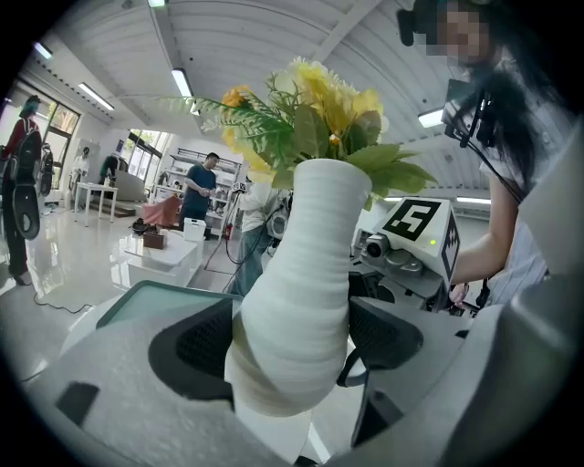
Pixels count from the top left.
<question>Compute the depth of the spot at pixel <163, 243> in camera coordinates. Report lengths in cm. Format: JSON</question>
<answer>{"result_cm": 93.7}</answer>
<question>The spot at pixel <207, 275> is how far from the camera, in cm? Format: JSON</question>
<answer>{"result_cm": 156.6}</answer>
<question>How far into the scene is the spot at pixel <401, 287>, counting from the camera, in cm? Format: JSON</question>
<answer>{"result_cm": 10.7}</answer>
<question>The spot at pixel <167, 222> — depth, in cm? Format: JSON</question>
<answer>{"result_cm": 197.0}</answer>
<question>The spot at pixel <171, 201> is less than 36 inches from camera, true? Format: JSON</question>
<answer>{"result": false}</answer>
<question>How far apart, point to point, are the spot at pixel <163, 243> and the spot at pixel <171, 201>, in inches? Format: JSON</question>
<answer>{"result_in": 62.3}</answer>
